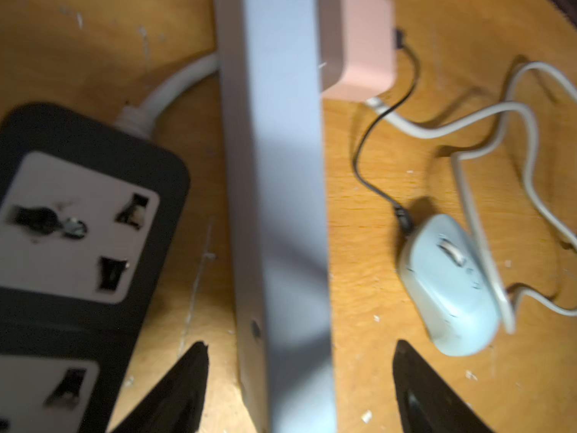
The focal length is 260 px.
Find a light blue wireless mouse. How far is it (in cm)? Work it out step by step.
Position in the image: (440, 270)
Opposite edges: (419, 226), (481, 349)
Size in the image = √((481 − 419)² + (349 − 226)²) = 138 px
Physical size ≈ 9.0 cm
Depth = focal length × physical size / size in the image = 260 × 9.0 / 138 = 17.0 cm
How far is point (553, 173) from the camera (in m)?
0.33
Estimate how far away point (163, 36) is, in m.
0.12
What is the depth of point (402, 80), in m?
0.19
